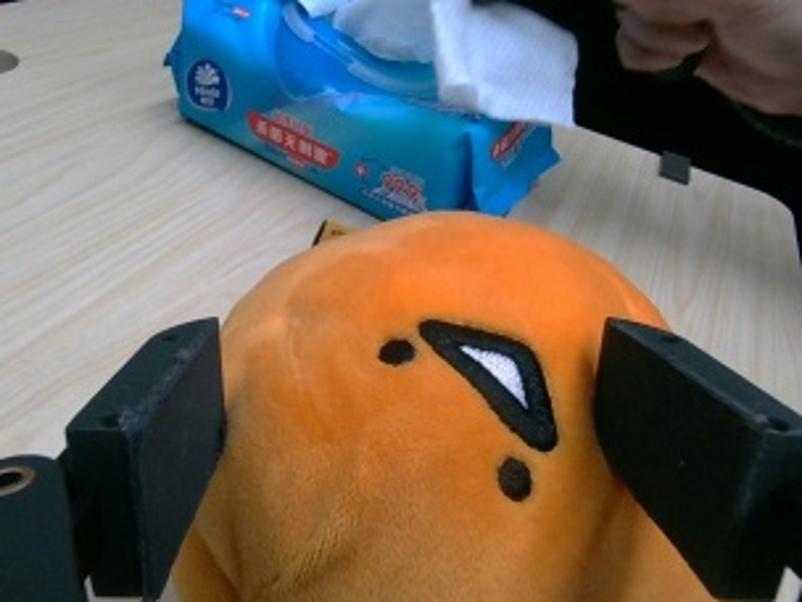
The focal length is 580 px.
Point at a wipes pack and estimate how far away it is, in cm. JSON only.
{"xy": [328, 109], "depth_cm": 28.2}
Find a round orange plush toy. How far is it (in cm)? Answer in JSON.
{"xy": [418, 508], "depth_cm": 8.3}
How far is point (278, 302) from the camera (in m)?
0.11
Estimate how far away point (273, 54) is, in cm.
29.4
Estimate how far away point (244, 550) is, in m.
0.09
